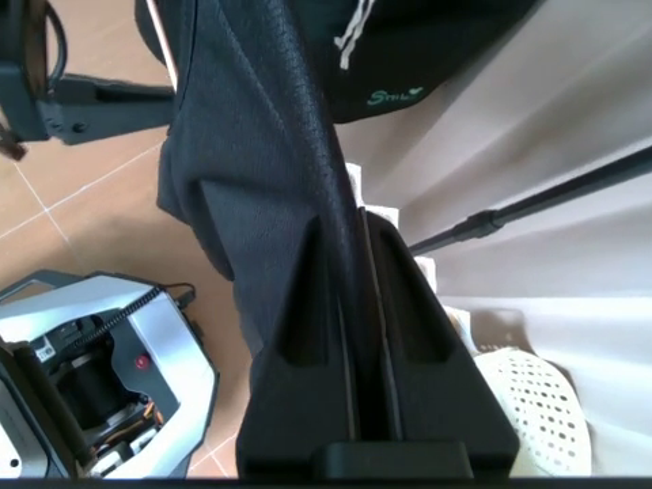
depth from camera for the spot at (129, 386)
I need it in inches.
38
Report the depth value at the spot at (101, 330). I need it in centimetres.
96
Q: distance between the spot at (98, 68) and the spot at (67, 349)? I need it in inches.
30
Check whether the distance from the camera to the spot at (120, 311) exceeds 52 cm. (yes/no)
Yes
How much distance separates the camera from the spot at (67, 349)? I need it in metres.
0.95
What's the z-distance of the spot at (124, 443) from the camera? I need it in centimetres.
99
